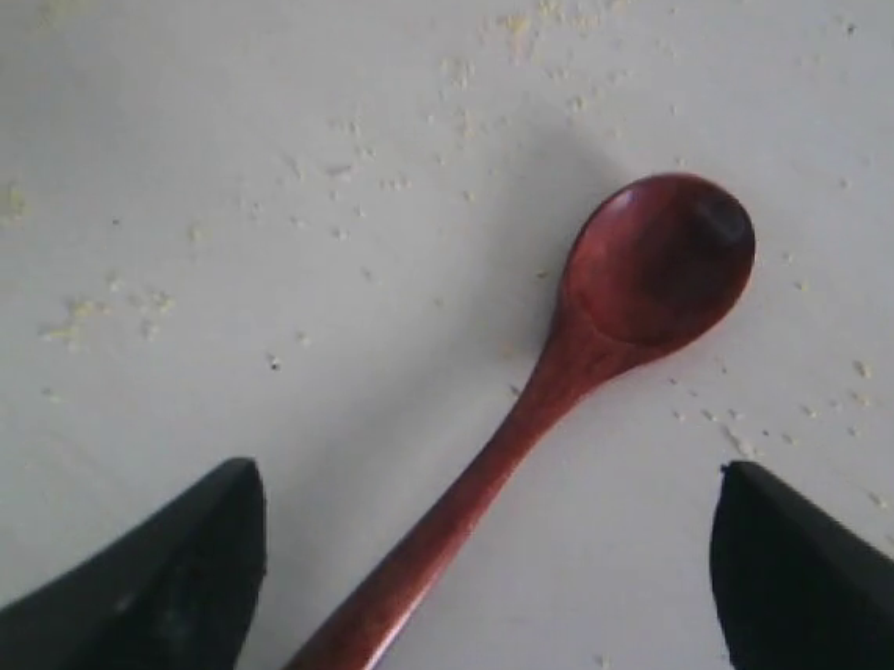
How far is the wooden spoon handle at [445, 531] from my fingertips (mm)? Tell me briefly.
49 millimetres, roughly.
